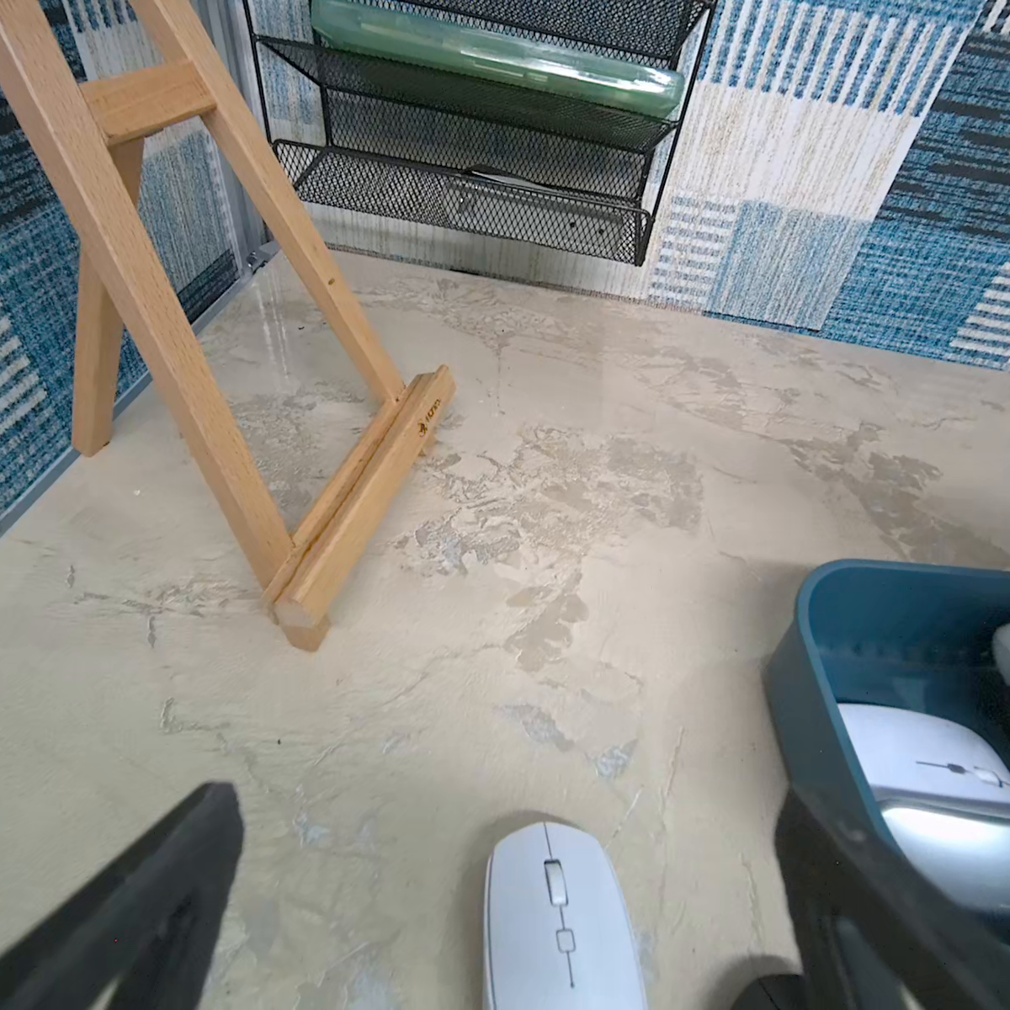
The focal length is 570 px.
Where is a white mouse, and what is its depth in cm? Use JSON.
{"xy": [561, 948], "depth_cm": 20.1}
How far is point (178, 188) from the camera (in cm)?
51.3
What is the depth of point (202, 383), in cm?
23.8
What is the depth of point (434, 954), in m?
0.218
